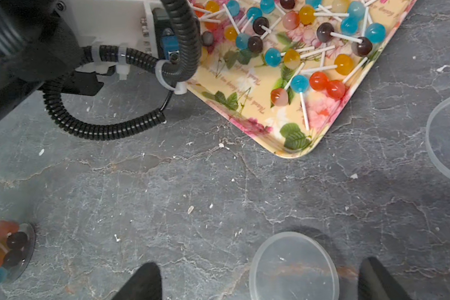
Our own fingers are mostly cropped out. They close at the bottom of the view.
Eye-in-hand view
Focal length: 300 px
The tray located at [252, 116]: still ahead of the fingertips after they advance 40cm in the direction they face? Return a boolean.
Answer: False
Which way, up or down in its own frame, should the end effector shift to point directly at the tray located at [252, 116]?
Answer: Down
